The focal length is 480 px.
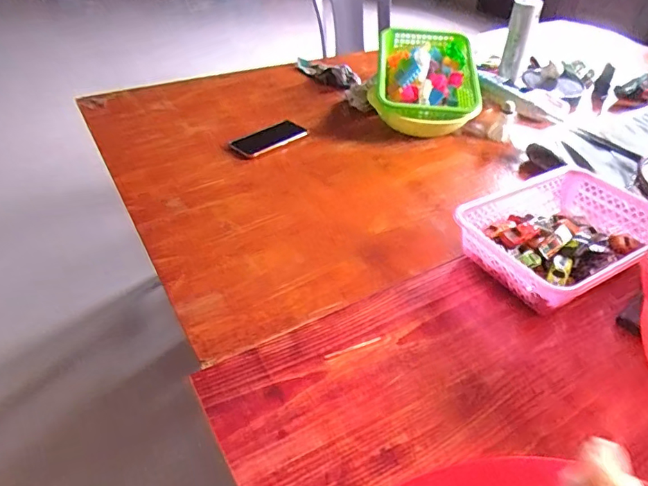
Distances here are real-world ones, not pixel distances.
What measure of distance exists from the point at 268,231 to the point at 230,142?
311mm

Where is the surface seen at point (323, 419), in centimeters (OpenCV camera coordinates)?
(0.0, 19.6, 53.1)

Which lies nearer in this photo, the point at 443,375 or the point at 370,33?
the point at 443,375

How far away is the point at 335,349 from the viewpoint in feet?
1.988

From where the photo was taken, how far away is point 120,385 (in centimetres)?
120.3

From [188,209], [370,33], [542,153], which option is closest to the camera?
[188,209]

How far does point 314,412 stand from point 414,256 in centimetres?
30.6

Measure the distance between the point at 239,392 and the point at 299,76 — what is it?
100.4 cm

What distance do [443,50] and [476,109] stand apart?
26.2 centimetres

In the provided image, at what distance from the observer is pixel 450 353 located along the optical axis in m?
0.601

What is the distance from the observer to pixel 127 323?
131.5 centimetres

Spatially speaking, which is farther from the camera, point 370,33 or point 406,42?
point 370,33

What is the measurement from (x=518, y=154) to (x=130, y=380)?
42.33 inches

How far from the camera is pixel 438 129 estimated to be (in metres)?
1.029

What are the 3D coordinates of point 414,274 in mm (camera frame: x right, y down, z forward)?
(136, 48, 713)

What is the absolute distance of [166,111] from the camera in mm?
1146

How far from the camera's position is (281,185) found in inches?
35.84

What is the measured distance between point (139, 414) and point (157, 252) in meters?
0.585

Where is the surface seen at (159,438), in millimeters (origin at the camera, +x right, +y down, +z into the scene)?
(-374, 446, 1107)

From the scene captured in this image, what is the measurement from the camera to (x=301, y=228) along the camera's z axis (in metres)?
0.804

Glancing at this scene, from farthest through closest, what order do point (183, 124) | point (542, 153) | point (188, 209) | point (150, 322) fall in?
point (150, 322)
point (183, 124)
point (542, 153)
point (188, 209)

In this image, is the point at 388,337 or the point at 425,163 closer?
the point at 388,337

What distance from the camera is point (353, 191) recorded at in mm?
894
